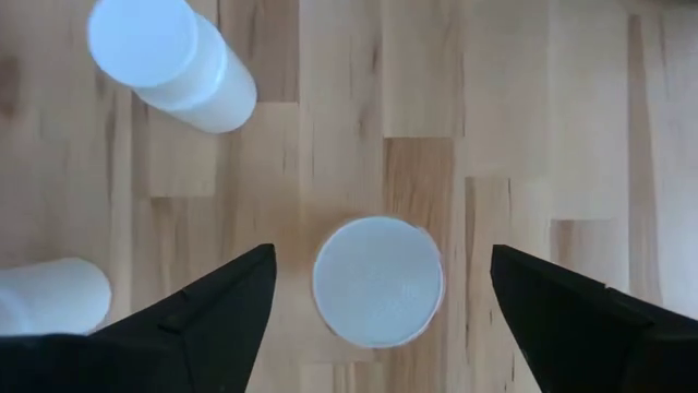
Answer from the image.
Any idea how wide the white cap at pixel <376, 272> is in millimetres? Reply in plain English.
Roughly 43 millimetres.
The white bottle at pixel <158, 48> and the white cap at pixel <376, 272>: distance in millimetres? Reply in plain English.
100 millimetres
